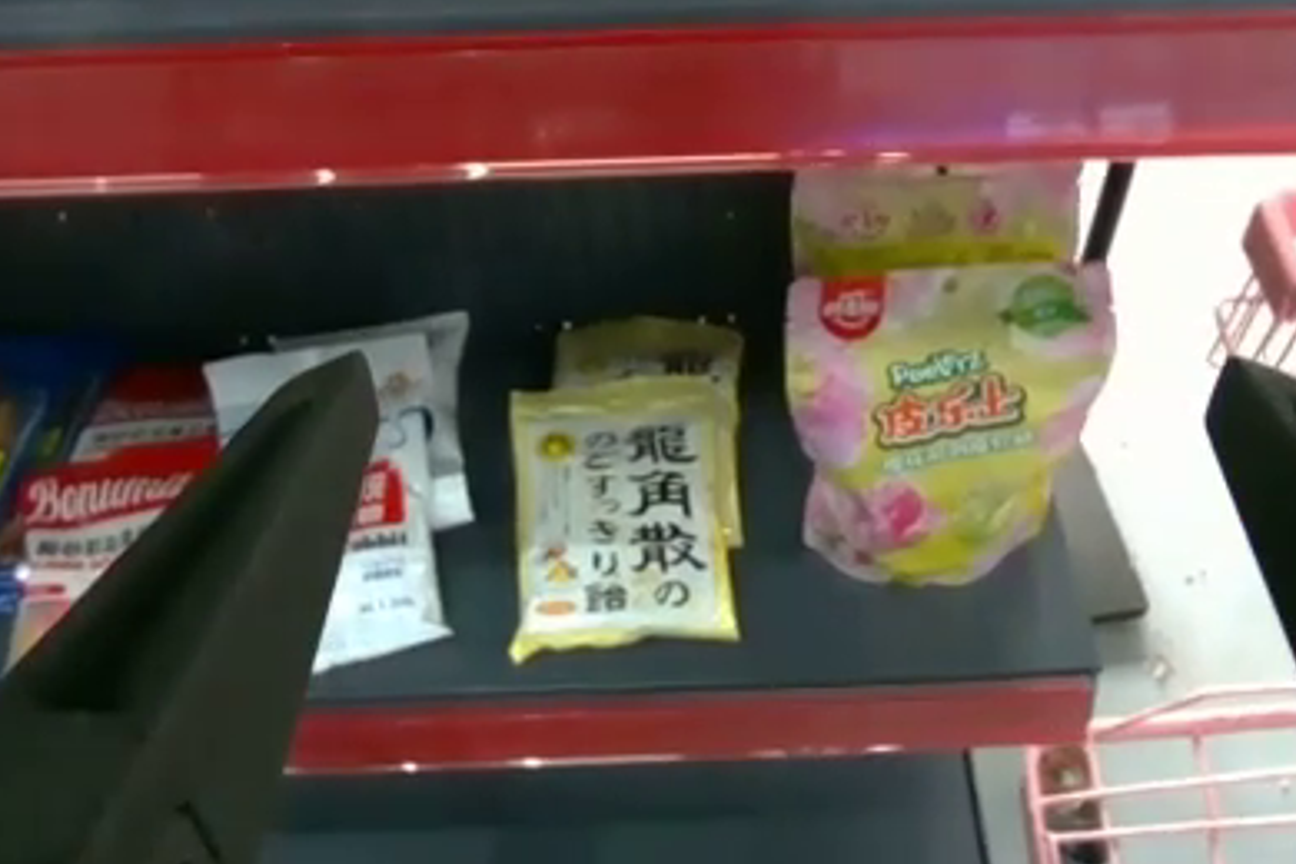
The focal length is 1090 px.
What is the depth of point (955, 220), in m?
0.641
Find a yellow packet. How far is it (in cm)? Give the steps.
Location: (623, 559)
Edges: (519, 523), (718, 517)
Size in pixels = sqrt((718 - 519)**2 + (523 - 517)**2) = 199 px
Real size ~ 12.4 cm
Distance from the camera = focal length * real size / size in pixels = 1090 * 12.4 / 199 = 67.9 cm
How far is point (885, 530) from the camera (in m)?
0.637
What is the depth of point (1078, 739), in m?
0.654
